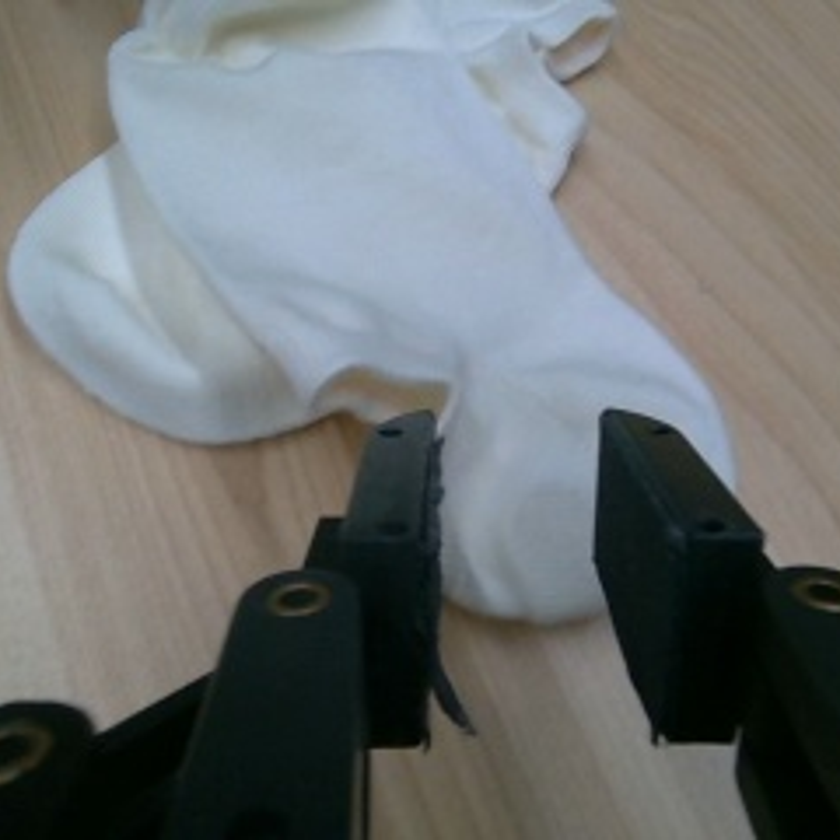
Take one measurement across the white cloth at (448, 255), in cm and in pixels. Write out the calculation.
True span ≈ 14.9 cm
Opposite edges: (109, 65), (716, 406)
Span in the image = sqrt((716 - 109)^2 + (406 - 65)^2) = 696 px
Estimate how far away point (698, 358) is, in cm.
16.8
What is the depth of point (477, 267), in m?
0.157
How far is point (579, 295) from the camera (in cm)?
16.3
